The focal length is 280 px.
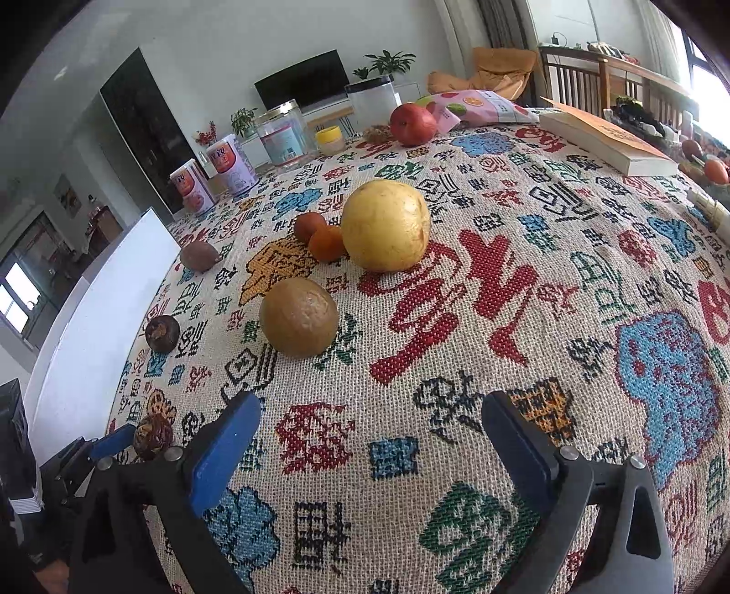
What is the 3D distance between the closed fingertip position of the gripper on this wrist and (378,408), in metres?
0.017

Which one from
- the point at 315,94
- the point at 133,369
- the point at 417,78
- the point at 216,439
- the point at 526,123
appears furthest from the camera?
the point at 315,94

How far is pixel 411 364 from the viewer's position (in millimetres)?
151

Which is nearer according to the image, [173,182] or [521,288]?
[521,288]

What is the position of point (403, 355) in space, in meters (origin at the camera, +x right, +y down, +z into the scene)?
(0.019, 0.023, 0.156)

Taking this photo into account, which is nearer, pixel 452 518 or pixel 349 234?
pixel 452 518

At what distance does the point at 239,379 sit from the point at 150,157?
369.2 centimetres

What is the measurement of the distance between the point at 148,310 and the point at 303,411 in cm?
32.6

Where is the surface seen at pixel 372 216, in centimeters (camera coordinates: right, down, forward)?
(0.2, -5.7, 15.6)

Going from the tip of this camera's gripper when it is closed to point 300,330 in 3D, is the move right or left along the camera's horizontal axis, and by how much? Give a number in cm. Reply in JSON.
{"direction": "left", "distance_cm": 3.8}

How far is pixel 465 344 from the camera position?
14.6 cm

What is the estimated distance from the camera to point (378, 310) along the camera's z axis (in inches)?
7.11

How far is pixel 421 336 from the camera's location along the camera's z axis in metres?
0.160

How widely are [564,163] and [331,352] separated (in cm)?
32.4

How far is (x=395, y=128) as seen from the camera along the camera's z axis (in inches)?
13.44

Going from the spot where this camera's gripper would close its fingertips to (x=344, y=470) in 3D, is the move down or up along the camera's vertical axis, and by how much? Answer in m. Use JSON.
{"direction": "down", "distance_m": 0.040}

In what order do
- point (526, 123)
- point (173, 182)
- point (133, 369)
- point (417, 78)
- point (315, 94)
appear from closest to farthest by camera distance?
point (133, 369) < point (526, 123) < point (173, 182) < point (417, 78) < point (315, 94)

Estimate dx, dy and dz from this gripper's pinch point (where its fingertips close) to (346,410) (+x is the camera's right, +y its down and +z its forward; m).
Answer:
(-0.013, 0.015, 0.015)

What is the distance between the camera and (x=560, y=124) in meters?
0.268

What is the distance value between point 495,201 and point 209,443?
254 mm

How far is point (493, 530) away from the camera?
8.5 centimetres

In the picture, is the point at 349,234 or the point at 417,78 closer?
the point at 349,234

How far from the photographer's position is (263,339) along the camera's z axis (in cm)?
19.8

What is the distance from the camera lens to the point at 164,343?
22.3cm

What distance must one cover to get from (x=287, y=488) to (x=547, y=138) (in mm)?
483

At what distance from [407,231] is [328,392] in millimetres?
103

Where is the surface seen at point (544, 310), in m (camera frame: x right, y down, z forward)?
(0.102, -0.002, 0.141)
